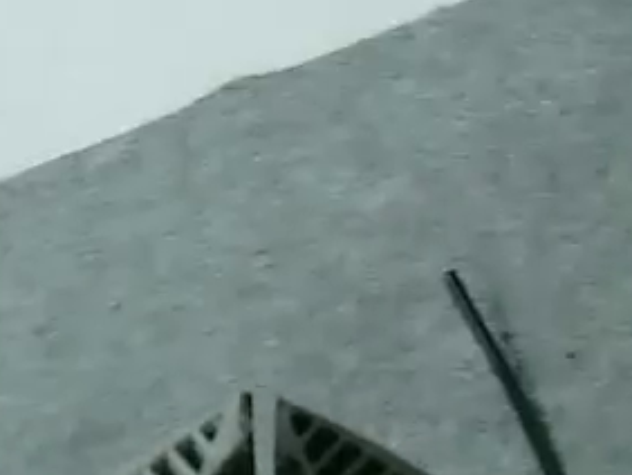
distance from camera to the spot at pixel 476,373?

The camera is 32.9 cm from the spot at pixel 476,373.

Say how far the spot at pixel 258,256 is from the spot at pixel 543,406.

About 14.6 cm.

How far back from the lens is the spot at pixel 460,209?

I'd say 38.7 cm.

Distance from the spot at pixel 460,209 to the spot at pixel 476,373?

Straight line: 8.0 cm.

